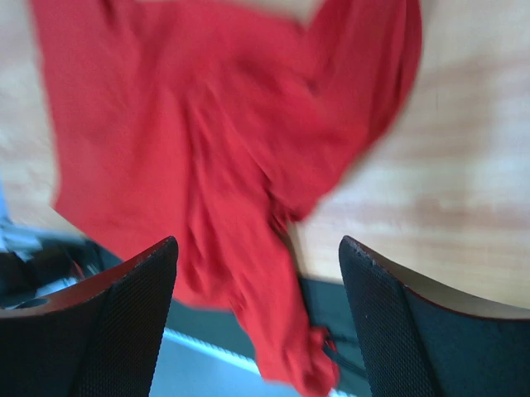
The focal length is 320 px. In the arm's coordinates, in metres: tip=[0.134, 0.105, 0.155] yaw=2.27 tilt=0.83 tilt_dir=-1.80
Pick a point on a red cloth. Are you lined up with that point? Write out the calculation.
Red cloth: pixel (209, 117)
Going straight down, the gripper lands at: (357, 186)
Offset right in the picture ≈ -0.143 m
Offset up in the picture ≈ 0.057 m
Picture right, in the arm's axes = (cos(yaw), sin(yaw)) = (cos(2.27), sin(2.27)) = (-0.644, 0.765)
Picture up, in the arm's axes = (-sin(yaw), cos(yaw)) = (-0.765, -0.644)
Move = offset right × picture right + offset up × picture up = -0.143 × (-0.644, 0.765) + 0.057 × (-0.765, -0.644) = (0.048, -0.146) m
New position = tip + move = (0.134, 0.105) + (0.048, -0.146) = (0.182, -0.041) m
Length of the move = √(0.048² + (-0.146)²) = 0.154 m
Lined up (within 0.02 m)? 0.154 ≥ 0.02, so no
